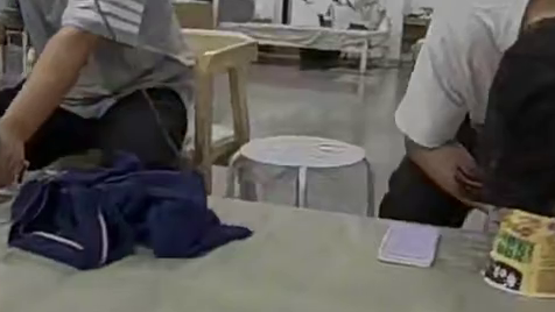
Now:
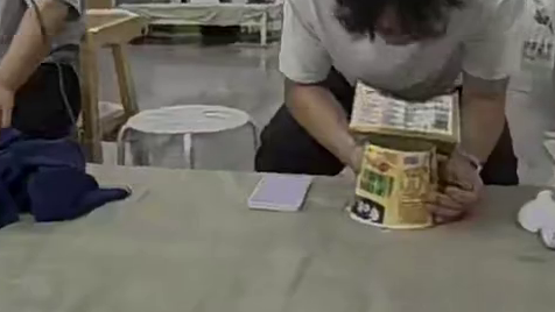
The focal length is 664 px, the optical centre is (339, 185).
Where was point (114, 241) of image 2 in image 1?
[240, 287]
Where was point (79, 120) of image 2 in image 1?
[187, 144]
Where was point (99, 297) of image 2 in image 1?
out of view
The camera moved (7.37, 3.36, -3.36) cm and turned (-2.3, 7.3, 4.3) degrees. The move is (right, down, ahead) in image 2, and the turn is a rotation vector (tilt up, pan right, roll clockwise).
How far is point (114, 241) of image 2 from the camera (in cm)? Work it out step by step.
Same point in image 1: (240, 287)
Lens distortion: too large to triangulate
Depth by eye ≈ 79.9 cm
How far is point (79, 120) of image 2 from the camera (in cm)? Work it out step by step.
Same point in image 1: (187, 144)
Lens distortion: too large to triangulate
Depth by eye ≈ 152.2 cm
